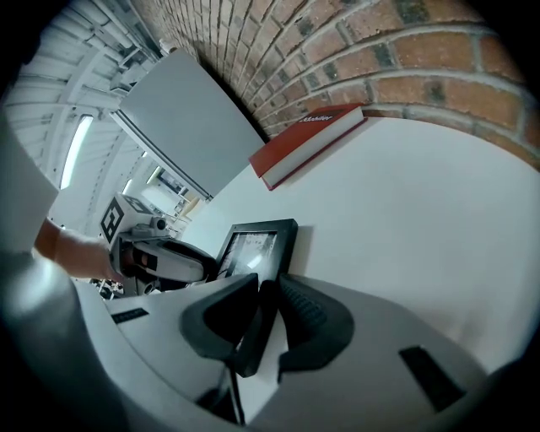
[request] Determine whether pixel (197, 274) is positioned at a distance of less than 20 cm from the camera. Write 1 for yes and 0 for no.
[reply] 1
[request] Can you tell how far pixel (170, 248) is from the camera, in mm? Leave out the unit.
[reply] 163
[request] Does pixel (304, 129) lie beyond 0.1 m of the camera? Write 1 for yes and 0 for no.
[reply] 1
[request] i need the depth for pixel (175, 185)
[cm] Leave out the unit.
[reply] 384.3
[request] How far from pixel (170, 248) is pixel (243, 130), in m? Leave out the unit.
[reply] 0.755
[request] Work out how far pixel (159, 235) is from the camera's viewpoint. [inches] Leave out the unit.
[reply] 6.7
